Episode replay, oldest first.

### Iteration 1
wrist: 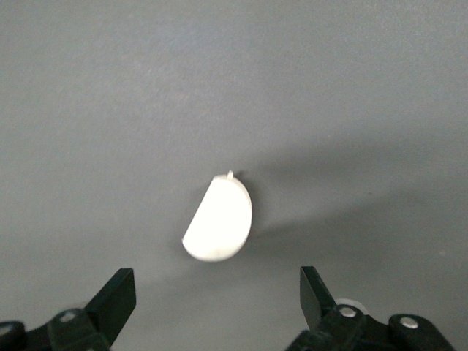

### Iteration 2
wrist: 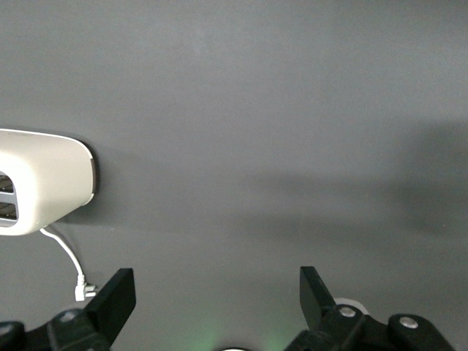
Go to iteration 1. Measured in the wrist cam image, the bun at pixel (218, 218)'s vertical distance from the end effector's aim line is 26 millimeters up.
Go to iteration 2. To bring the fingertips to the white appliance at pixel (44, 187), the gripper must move 275 millimeters left, 27 millimeters up and 257 millimeters forward.
